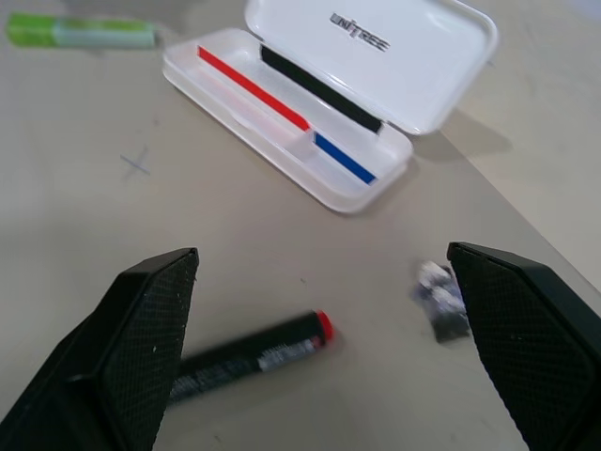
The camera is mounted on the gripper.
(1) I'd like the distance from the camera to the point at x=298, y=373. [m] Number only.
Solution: 0.177
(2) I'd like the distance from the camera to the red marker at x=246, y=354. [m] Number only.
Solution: 0.166
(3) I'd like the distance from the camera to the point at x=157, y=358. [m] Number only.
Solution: 0.073
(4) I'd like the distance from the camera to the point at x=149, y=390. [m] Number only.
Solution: 0.069
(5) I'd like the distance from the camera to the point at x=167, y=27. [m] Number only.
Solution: 0.336
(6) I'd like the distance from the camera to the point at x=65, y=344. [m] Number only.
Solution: 0.060
